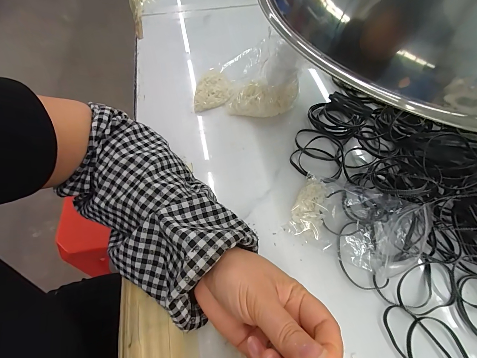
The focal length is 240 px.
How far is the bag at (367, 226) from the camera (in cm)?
27.0
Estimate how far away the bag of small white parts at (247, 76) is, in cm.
34.3
